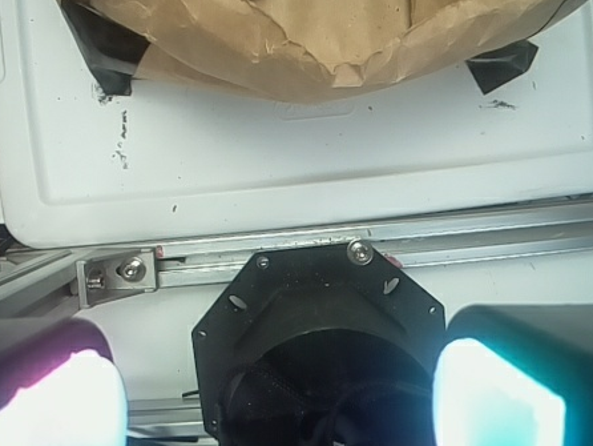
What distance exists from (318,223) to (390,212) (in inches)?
1.75

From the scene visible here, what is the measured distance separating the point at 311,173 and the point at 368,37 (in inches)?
3.62

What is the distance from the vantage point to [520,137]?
27.8 cm

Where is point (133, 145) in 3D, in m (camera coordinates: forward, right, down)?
(0.266, -0.102, -0.048)

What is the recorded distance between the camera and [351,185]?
27.3 centimetres

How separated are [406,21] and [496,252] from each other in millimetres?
153

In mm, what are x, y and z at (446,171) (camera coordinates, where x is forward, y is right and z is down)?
(275, 93, -32)

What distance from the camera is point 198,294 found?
0.894ft

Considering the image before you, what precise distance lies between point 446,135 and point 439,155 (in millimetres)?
13

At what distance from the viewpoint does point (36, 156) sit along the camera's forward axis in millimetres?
263

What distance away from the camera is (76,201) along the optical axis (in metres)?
0.265

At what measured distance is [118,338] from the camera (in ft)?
0.888

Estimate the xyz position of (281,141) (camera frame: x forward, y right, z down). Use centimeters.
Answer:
(27.0, -0.9, -5.0)

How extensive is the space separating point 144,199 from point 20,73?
11.7 cm

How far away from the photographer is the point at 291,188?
0.889 feet

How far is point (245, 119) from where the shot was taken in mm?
269

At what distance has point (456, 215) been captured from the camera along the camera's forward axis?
279 mm

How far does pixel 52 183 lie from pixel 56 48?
87 millimetres
